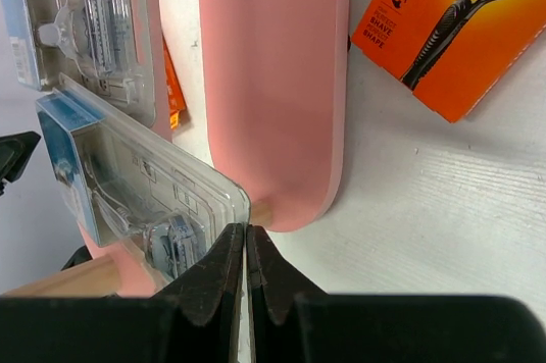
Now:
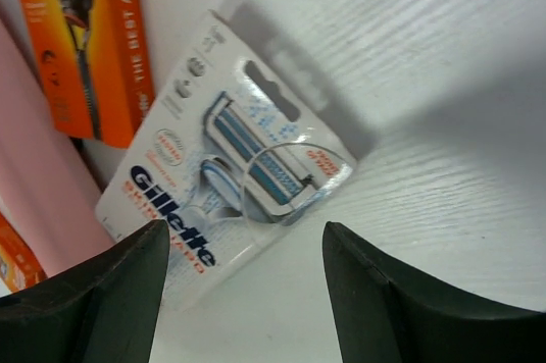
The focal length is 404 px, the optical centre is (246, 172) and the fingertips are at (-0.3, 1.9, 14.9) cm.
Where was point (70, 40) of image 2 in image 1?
out of view
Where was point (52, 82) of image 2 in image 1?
[392, 0]
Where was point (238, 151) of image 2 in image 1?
out of view
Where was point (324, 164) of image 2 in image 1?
out of view
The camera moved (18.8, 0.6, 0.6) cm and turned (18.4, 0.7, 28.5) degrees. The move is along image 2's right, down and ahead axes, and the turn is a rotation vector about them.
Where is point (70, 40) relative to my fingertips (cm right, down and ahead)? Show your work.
In image 1: out of view, so can't triangulate
Depth by eye ≈ 25.8 cm
Right of the camera ≈ -11.3 cm
Down from the camera ≈ -8.6 cm
Offset = (right, down, depth) − fingertips = (-11.3, -8.6, 25.8) − (-0.3, 1.9, 14.9) = (-11.0, -10.5, 10.9) cm
Between the fingers? no
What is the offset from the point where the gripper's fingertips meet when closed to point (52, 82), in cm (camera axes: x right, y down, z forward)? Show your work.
In image 1: (392, 0)
Lens distortion: small
Without the rotation = (392, 0) rotated by (-18.4, -0.7, -28.5) degrees = (313, 93)
Disparity in x = 313 − 52 = 261 px
Pixels from centre = 313 − 246 = 67 px
Depth = (focal length × move right − pixels from centre × move ahead) / disparity = (404 × 18.8 − 67 × 0.6) / 261 = (7595.2 − 40.2) / 261 = 7555 / 261 = 28.9 cm
Right of the camera ≈ -14.0 cm
Down from the camera ≈ -6.6 cm
Offset = (right, down, depth) − fingertips = (-14.0, -6.6, 28.9) − (-0.3, 1.9, 14.9) = (-13.7, -8.5, 14.0) cm
Between the fingers? no
